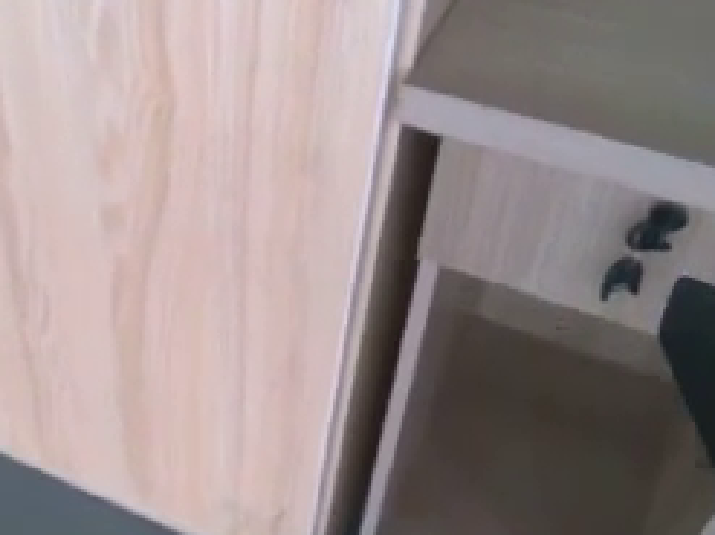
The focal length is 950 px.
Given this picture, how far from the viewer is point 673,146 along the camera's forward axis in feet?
1.92

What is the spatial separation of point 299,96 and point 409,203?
0.13 metres

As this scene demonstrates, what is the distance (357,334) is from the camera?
749 mm

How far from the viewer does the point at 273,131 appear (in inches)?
25.43

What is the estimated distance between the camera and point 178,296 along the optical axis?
778 mm

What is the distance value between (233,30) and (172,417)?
42.2 centimetres

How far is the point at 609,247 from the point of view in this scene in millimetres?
638

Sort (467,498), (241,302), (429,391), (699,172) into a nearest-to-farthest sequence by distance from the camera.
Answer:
(699,172)
(241,302)
(429,391)
(467,498)

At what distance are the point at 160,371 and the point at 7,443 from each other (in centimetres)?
30.6

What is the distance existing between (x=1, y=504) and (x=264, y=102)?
2.294ft

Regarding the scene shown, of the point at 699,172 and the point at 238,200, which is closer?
the point at 699,172

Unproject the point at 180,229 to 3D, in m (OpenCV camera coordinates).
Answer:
(-0.138, -0.027, 0.728)

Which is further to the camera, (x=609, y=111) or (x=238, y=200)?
(x=238, y=200)

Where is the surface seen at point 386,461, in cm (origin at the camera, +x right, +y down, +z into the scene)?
(2.6, 18.3, 87.8)

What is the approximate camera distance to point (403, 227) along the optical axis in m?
0.73

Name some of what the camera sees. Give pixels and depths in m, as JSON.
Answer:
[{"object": "small key", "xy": [641, 238], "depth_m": 0.604}, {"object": "cabinet doors", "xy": [149, 140], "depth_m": 0.682}]

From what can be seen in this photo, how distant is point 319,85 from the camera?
2.014 ft

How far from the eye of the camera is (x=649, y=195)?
0.60 meters
